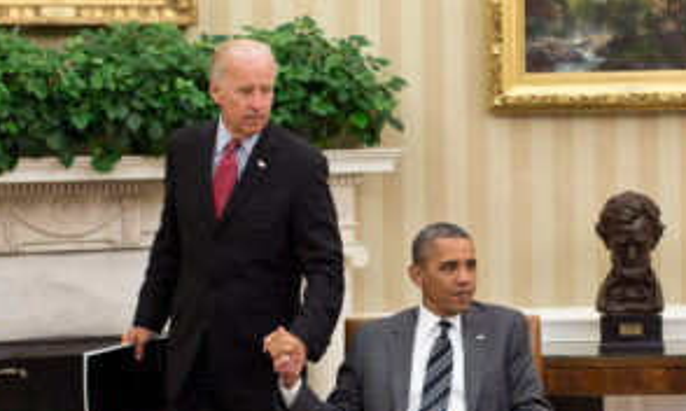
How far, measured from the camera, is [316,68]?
20.2ft

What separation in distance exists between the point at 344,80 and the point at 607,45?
43.0 inches

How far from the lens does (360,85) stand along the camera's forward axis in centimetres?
617

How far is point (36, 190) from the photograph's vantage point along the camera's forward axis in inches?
243

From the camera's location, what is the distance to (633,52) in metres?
6.56

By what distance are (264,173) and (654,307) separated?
5.82 ft

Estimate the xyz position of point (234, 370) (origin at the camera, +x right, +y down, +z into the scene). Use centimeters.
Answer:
(-31, 48, 513)

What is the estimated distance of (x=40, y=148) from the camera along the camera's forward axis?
602 cm

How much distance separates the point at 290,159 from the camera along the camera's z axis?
17.0ft

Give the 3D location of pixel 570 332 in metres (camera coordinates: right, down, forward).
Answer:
(0.85, 0.48, 6.53)

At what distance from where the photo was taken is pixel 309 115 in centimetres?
618

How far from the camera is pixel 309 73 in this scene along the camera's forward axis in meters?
6.08

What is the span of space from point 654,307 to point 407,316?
1378mm

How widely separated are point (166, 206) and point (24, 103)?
0.89m

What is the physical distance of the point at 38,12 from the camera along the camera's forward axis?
6367 millimetres

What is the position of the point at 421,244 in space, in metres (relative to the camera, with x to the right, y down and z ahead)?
(0.23, 0.11, 5.17)

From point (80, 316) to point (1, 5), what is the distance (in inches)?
44.6

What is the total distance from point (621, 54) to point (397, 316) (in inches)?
72.0
